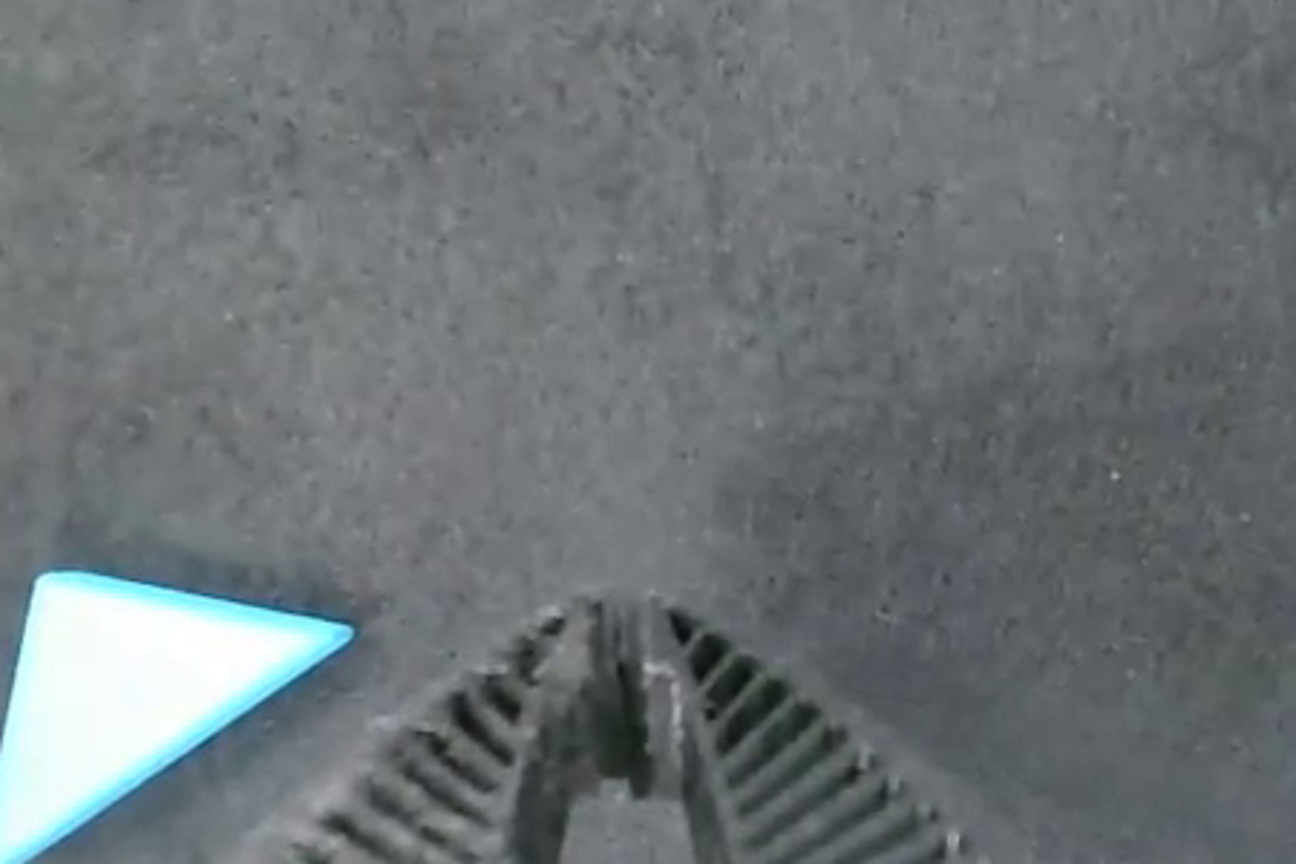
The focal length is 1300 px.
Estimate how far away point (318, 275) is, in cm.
15.0
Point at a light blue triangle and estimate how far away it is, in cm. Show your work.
Pixel: (136, 672)
Edges: (44, 577), (170, 762)
Size in pixels = √((170 - 44)² + (762 - 577)²) = 224 px
True size ≈ 2.4 cm
Depth = focal length × true size / size in pixels = 1300 × 2.4 / 224 = 13.9 cm
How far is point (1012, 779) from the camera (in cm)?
14.5
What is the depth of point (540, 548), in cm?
14.8
